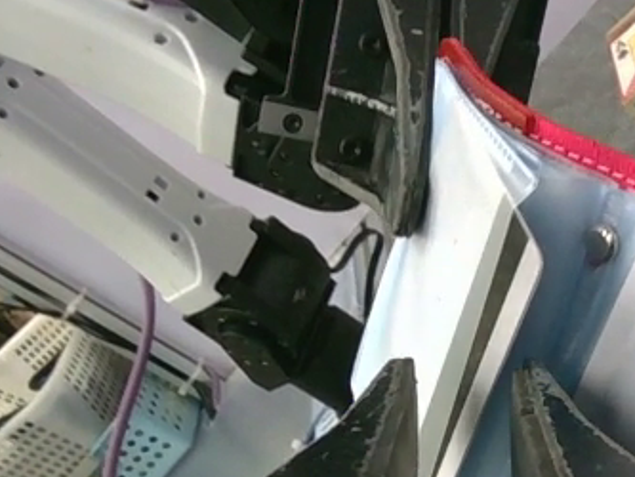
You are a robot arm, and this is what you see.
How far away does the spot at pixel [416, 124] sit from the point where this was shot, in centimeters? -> 18.2
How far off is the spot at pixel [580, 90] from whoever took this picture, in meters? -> 0.622
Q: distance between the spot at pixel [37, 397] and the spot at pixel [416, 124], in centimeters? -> 73.9
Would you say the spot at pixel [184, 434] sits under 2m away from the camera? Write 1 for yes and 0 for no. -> 1
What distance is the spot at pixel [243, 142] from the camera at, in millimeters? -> 380
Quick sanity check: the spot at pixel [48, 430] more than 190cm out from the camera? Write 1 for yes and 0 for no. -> 0
